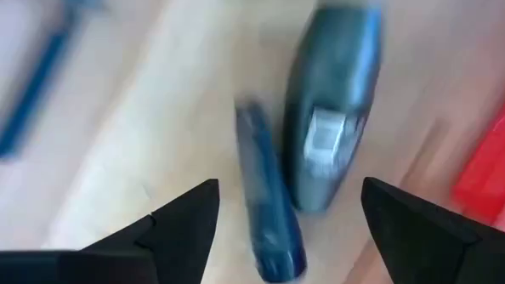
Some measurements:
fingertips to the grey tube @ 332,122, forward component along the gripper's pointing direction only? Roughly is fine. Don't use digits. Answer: three centimetres
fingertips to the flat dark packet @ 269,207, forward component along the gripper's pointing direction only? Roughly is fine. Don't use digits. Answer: two centimetres
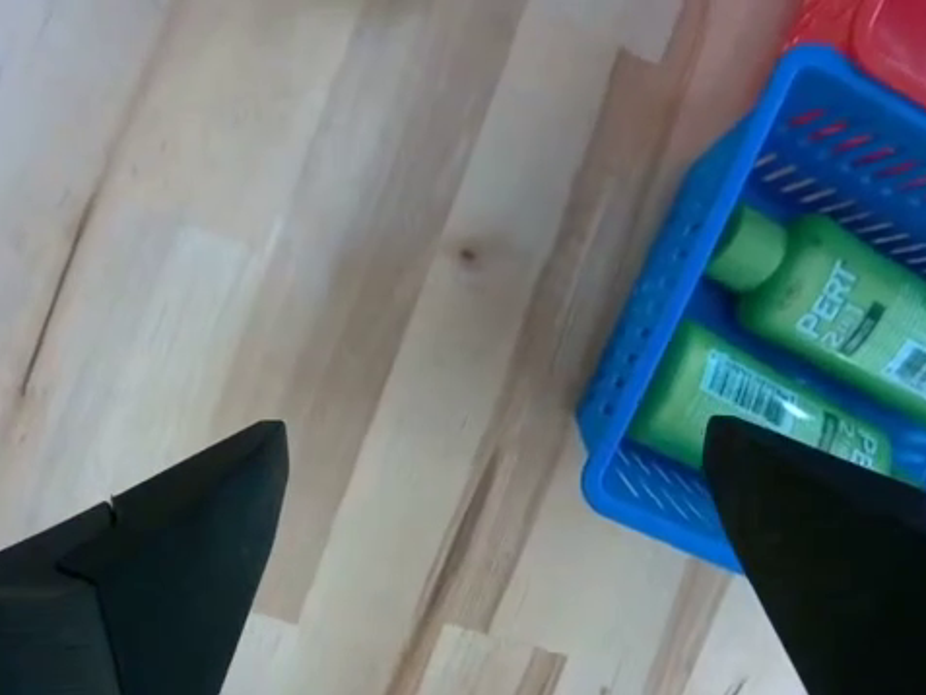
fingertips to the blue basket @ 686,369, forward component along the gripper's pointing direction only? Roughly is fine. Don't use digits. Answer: six centimetres
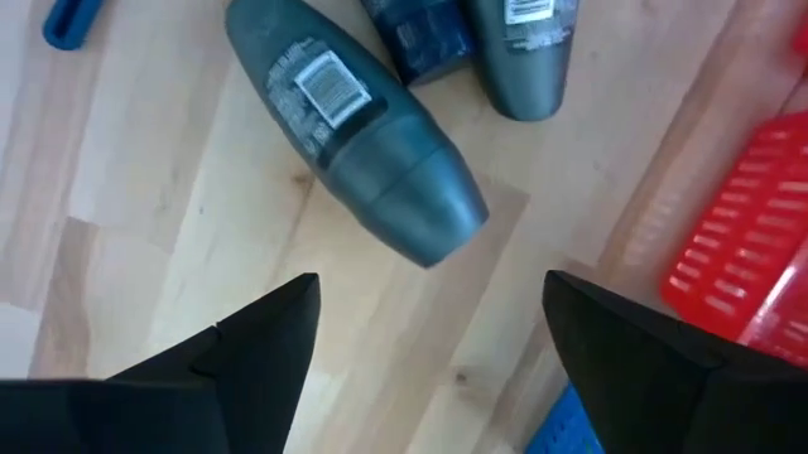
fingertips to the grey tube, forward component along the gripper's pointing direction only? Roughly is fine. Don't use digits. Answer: four centimetres
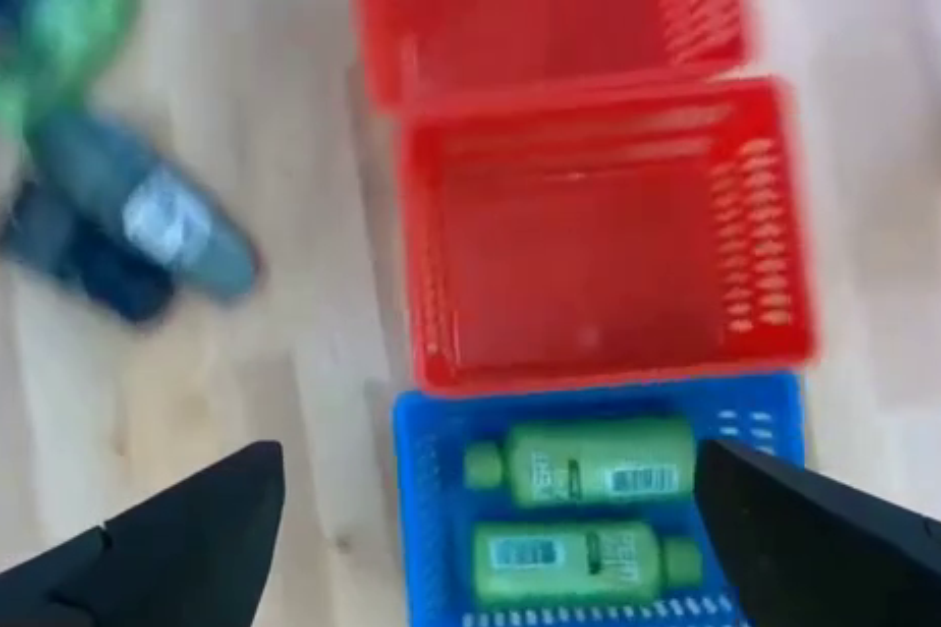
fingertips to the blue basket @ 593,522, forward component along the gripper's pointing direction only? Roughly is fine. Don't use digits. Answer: fifteen centimetres
